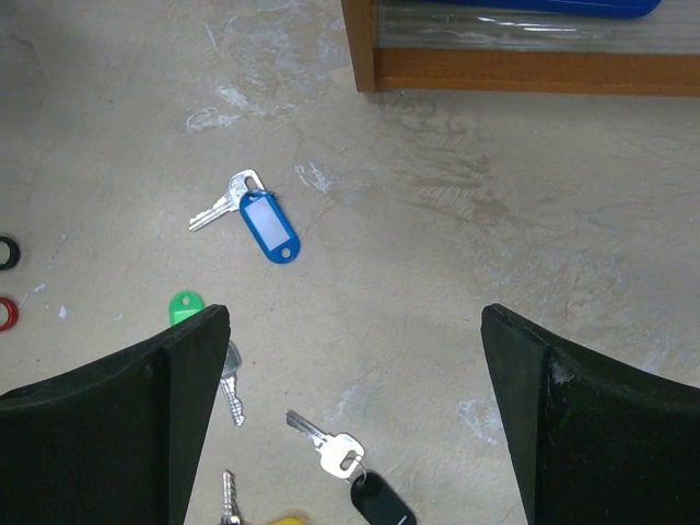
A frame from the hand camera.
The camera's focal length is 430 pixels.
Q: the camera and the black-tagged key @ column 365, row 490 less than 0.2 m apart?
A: no
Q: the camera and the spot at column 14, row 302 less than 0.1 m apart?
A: no
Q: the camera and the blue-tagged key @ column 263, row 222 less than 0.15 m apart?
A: no
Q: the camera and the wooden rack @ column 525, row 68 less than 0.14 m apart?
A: no
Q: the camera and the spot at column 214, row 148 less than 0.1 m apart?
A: no
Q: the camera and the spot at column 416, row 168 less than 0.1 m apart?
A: no
